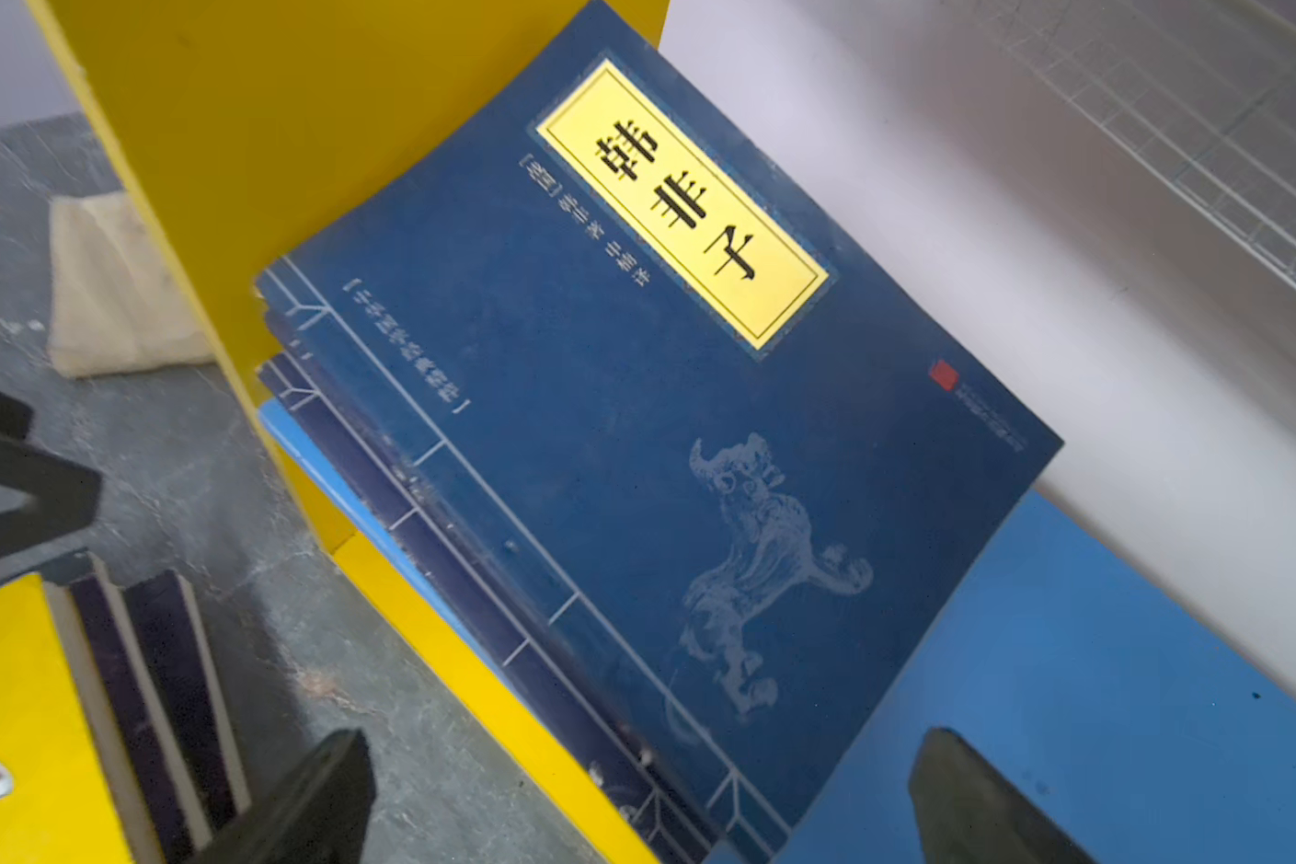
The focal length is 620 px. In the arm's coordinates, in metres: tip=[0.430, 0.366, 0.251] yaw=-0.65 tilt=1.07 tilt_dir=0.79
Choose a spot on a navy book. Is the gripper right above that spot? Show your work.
Navy book: pixel (706, 454)
Where the gripper would land: (521, 825)
Offset right in the image: about 0.027 m
Offset up in the image: about 0.071 m
Image right, in the arm's axes = (cos(yaw), sin(yaw)) = (cos(-0.65), sin(-0.65)) = (0.796, -0.605)
Image up, in the arm's axes = (-sin(yaw), cos(yaw)) = (0.605, 0.796)
Move = offset right * image right + offset up * image up = 0.027 * (0.796, -0.605) + 0.071 * (0.605, 0.796) = (0.064, 0.040) m
Target = tip + move = (0.430, 0.366) + (0.064, 0.040) = (0.494, 0.406) m
Distance to move = sqrt(0.064^2 + 0.040^2) = 0.075 m
Lined up (within 0.02 m)? 0.075 >= 0.02, so no
